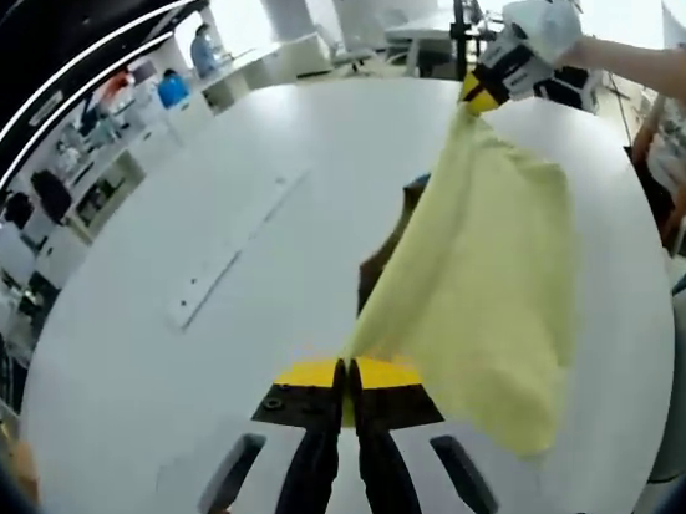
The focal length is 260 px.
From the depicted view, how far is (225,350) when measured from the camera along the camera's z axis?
0.242 metres

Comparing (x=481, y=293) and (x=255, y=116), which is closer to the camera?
(x=481, y=293)

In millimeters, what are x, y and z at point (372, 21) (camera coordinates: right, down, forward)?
(434, -3414, 2678)

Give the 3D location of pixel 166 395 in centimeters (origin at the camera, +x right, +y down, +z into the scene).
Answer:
(-20.0, 15.9, 21.9)

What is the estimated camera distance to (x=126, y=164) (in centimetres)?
155.4

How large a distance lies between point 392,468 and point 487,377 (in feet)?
0.502

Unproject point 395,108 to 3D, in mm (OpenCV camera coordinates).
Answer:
(104, -293, 458)

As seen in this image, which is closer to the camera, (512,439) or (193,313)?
(512,439)

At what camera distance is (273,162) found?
1.422 ft

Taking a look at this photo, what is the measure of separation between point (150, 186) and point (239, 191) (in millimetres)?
403

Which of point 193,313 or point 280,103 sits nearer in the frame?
point 193,313

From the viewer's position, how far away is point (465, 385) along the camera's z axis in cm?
16.6

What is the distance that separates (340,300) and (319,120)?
0.415m

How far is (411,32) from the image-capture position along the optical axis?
1.361 metres

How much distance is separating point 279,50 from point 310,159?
2755 mm

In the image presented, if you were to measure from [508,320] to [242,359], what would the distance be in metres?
0.246

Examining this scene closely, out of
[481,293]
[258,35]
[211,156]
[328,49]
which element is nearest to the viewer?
[481,293]

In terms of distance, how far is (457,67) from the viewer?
62.1 cm

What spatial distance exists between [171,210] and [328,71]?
3.353 meters

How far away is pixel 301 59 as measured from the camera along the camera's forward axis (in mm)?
2409

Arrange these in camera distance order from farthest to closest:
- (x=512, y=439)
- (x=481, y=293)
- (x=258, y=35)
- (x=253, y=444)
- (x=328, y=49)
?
1. (x=258, y=35)
2. (x=328, y=49)
3. (x=481, y=293)
4. (x=512, y=439)
5. (x=253, y=444)

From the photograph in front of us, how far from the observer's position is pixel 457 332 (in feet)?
0.616

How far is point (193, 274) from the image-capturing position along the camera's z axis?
1.038 feet
